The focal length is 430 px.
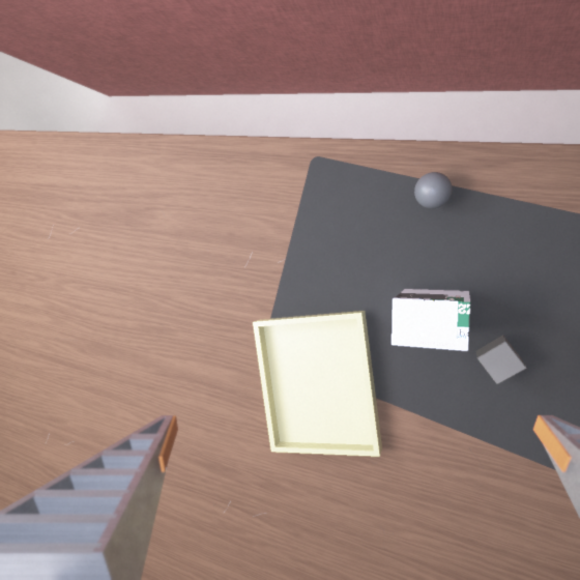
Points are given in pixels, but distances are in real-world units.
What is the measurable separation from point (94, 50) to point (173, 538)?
1.256 meters

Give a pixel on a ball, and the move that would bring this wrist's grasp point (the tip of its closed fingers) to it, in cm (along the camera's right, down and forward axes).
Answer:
[433, 190], offset (12.9, -14.4, 31.5)

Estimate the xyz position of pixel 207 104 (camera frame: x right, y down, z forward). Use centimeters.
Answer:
(-29.9, -67.5, 155.2)

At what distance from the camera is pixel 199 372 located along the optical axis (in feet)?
2.054

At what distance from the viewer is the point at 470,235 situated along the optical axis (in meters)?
0.472

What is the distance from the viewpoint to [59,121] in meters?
1.821

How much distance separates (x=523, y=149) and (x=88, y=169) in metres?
0.599

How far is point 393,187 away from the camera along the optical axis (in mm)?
497

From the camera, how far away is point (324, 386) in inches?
21.70

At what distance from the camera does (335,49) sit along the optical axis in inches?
40.93

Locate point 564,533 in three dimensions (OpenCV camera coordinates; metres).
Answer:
(0.301, 0.267, 0.468)

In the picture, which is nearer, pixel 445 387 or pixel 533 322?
pixel 533 322

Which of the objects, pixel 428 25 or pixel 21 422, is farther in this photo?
pixel 428 25

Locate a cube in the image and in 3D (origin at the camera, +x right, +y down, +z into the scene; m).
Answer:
[500,359], at (0.218, 0.072, 0.443)

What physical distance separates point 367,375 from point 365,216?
0.190m

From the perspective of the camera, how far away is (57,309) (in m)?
0.720

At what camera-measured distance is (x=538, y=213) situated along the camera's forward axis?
0.446m

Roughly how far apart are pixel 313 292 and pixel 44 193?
0.491 meters

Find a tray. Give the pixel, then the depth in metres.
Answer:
(319, 384), 0.554 metres

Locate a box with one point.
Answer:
(432, 319)
